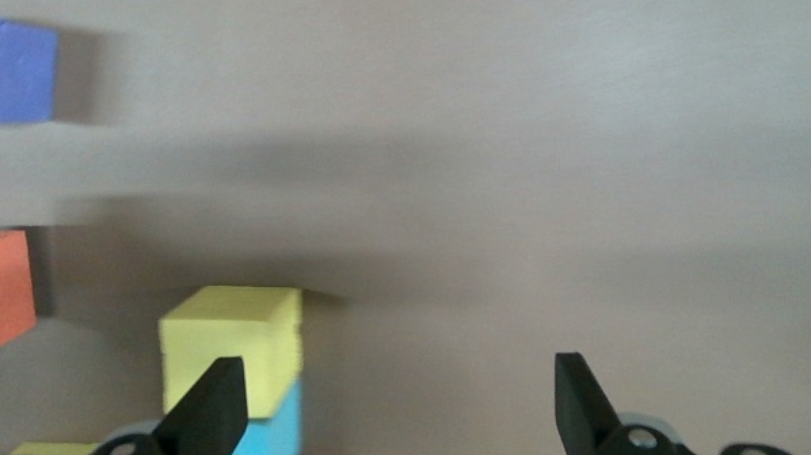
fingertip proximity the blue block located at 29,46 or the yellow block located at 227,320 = yellow block
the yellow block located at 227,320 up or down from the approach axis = down
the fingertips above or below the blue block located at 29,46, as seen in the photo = below
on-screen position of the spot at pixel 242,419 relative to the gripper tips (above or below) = below
